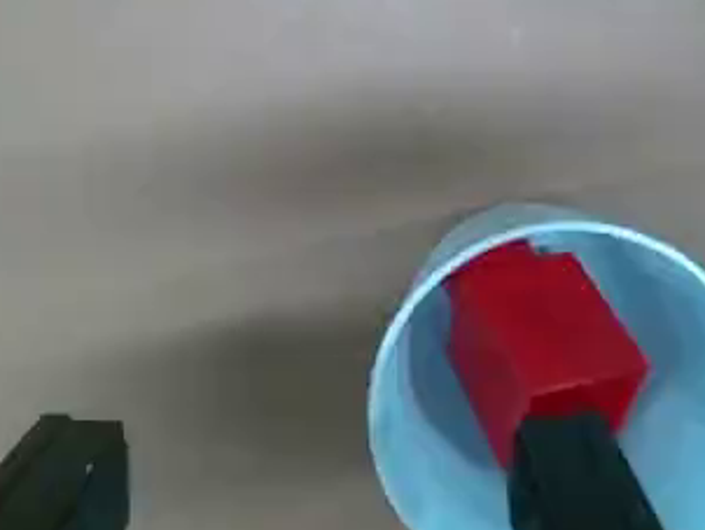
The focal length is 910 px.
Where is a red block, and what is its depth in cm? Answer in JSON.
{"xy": [540, 349], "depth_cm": 20.1}
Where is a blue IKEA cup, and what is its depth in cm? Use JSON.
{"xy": [694, 430], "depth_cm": 19.4}
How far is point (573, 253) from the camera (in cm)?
22.7
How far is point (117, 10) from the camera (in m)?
0.247
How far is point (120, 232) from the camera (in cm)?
25.3
